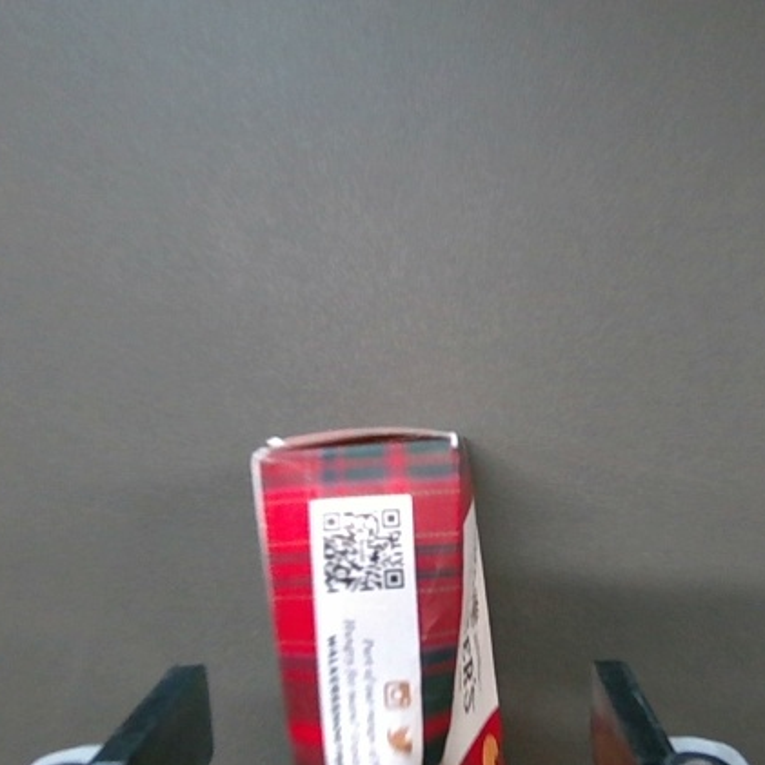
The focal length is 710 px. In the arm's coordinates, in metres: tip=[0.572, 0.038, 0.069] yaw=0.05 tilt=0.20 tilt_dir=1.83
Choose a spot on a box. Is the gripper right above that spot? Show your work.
Box: pixel (387, 636)
Where the gripper would land: (394, 671)
Error right in the picture: about 0.003 m
Error up in the picture: about 0.016 m
Picture right, in the arm's axes = (cos(yaw), sin(yaw)) = (cos(0.05), sin(0.05)) = (0.999, 0.050)
Picture up, in the arm's axes = (-sin(yaw), cos(yaw)) = (-0.050, 0.999)
Move = error right * picture right + error up * picture up = 0.003 * (0.999, 0.050) + 0.016 * (-0.050, 0.999) = (0.002, 0.016) m
Target = tip + move = (0.572, 0.038) + (0.002, 0.016) = (0.574, 0.054) m
Length of the move = sqrt(0.002^2 + 0.016^2) = 0.016 m
Lined up (within 0.02 m)? 0.016 < 0.02, so yes
